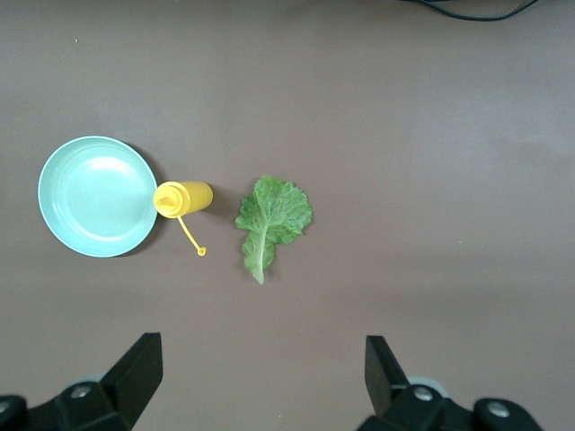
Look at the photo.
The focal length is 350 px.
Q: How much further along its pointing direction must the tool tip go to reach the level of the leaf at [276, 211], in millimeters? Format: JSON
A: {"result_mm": 413}
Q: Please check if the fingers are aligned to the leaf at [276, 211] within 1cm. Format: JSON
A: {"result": false}
